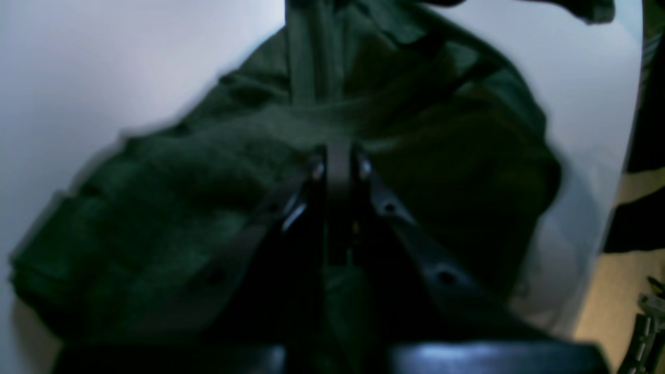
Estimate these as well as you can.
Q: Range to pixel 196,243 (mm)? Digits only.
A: 150
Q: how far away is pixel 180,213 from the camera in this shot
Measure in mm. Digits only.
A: 151
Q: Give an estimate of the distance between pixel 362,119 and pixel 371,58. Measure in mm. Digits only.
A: 45
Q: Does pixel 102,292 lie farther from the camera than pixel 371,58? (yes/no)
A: No
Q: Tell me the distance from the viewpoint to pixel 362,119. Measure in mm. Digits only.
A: 188
